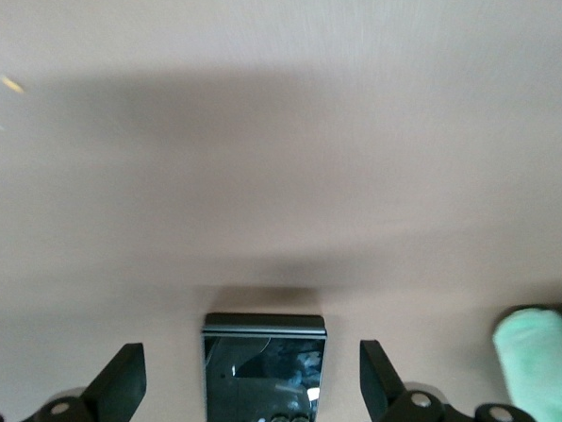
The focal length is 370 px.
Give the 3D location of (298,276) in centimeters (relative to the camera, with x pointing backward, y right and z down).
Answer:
(-21.2, 1.0, 3.8)

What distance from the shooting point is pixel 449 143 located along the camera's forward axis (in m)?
0.19

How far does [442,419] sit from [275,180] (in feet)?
0.41

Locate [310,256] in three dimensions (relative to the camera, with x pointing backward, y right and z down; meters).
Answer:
(-0.208, 0.017, 0.026)

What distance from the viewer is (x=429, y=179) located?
0.19 metres

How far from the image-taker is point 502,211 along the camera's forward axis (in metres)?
0.20

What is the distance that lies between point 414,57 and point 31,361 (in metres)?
0.28

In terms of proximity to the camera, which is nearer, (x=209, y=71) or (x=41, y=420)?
(x=41, y=420)

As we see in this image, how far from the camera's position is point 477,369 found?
0.24 meters

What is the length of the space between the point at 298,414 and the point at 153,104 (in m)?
0.20

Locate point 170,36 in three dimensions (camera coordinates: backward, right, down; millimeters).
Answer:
(-163, -50, -78)

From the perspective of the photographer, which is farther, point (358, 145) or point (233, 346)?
point (233, 346)

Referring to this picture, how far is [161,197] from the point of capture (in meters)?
0.19

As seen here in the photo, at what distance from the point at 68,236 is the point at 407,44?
19.9 cm

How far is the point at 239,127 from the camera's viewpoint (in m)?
0.18

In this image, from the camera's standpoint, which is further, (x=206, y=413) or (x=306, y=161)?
(x=206, y=413)

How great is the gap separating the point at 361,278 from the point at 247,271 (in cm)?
6.7

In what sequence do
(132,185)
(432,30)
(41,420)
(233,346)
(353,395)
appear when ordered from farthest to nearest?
1. (353,395)
2. (233,346)
3. (132,185)
4. (432,30)
5. (41,420)

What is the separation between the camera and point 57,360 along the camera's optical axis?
0.747 feet

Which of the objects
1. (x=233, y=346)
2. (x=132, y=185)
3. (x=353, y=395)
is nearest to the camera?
(x=132, y=185)

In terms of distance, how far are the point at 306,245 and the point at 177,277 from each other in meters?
0.08

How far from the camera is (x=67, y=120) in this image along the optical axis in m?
0.17

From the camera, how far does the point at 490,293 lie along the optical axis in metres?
0.22
